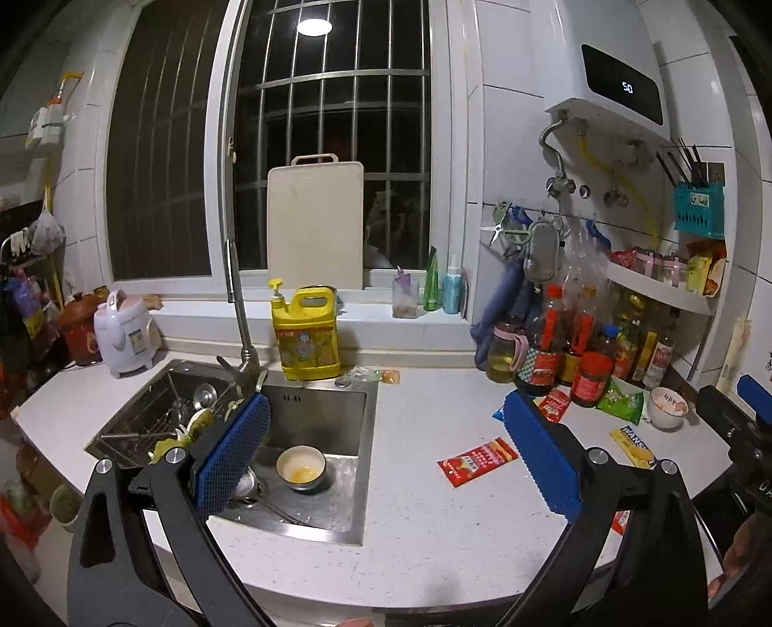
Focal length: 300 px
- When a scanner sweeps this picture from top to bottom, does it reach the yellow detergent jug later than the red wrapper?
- no
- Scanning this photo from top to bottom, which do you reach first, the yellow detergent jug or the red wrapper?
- the yellow detergent jug
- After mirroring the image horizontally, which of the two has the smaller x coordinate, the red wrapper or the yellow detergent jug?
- the red wrapper
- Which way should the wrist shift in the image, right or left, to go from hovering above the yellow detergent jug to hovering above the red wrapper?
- right
